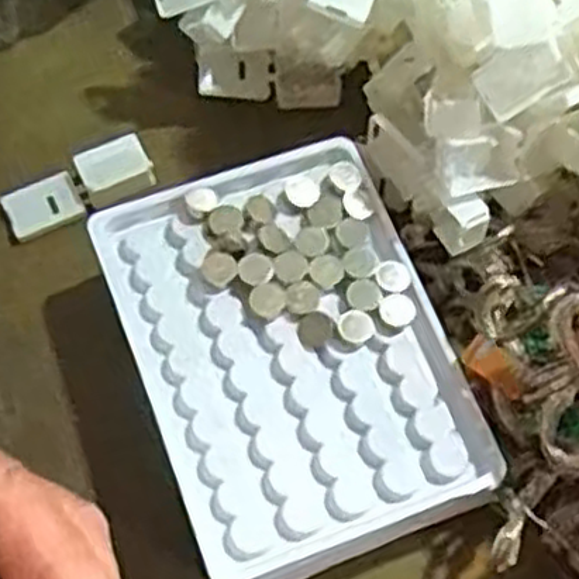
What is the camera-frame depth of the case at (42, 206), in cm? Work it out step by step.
Edges: (6, 221), (78, 191)
Real size across the view ≈ 2.9 cm
Size in the image = √((78 - 6)² + (221 - 191)²) = 78 px
Focal length ≈ 960 px
Depth = focal length · real size / size in the image = 960 · 2.9 / 78 = 35.7 cm
